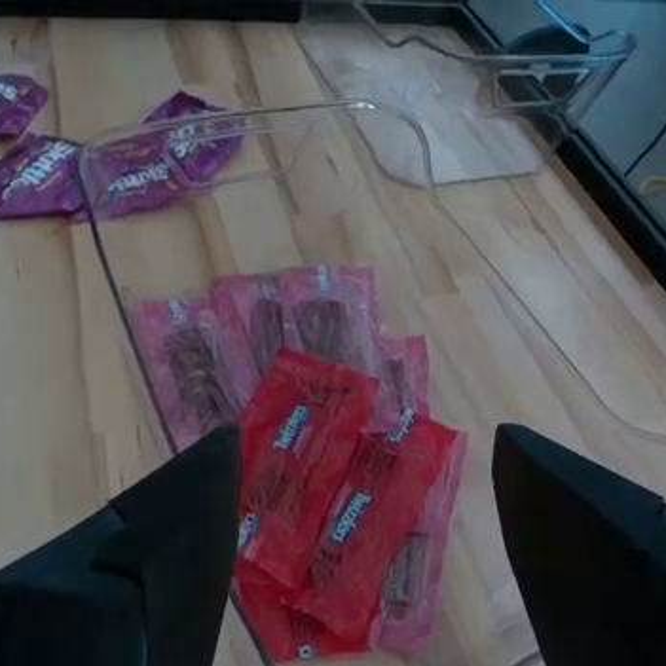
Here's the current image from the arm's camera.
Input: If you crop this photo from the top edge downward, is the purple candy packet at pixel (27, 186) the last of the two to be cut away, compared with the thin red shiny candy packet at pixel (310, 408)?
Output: No.
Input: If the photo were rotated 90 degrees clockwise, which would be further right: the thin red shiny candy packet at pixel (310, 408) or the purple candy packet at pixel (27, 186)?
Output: The purple candy packet.
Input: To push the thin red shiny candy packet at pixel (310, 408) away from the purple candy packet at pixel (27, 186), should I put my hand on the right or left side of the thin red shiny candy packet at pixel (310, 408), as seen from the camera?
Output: Left.
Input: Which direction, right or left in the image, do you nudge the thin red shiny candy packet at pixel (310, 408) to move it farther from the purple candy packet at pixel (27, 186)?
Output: Right.
